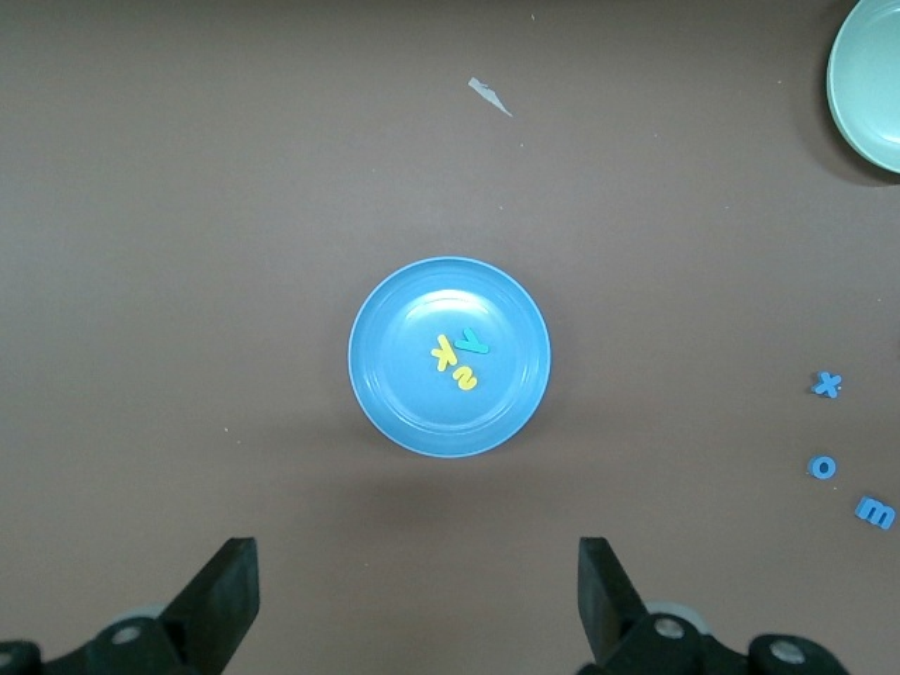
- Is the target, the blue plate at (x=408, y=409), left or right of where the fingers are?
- left
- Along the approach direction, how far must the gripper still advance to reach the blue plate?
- 38.5 centimeters
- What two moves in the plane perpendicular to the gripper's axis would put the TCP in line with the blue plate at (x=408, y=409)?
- 3.7 centimeters left, 3.8 centimeters down
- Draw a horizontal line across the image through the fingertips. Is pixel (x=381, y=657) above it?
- no
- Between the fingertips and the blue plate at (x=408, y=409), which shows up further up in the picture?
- the blue plate at (x=408, y=409)
